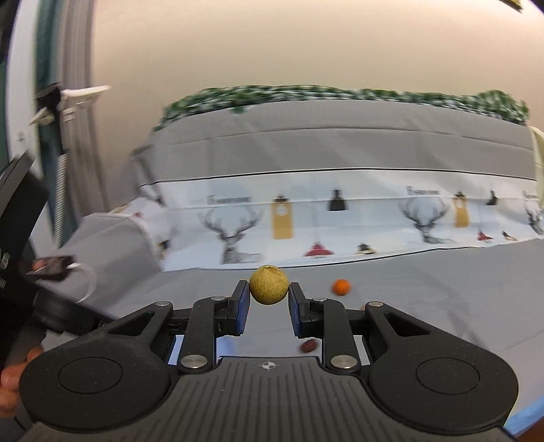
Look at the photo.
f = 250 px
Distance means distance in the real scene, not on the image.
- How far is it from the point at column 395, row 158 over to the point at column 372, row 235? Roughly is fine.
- 25 centimeters
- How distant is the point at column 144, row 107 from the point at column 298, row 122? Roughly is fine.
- 65 centimeters
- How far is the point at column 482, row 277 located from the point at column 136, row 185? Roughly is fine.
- 111 centimeters
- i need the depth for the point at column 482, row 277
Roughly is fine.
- 48 centimeters
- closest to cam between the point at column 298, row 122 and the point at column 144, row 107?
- The point at column 298, row 122
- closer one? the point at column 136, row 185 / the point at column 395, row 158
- The point at column 395, row 158
